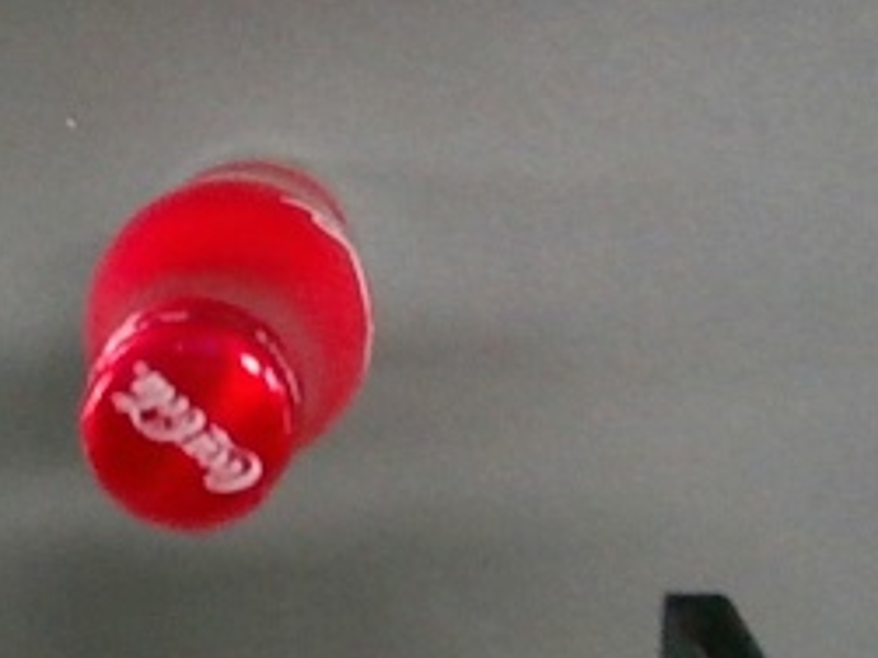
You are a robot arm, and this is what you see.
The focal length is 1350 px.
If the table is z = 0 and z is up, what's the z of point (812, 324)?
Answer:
approx. 0 mm
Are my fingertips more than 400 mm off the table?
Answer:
no
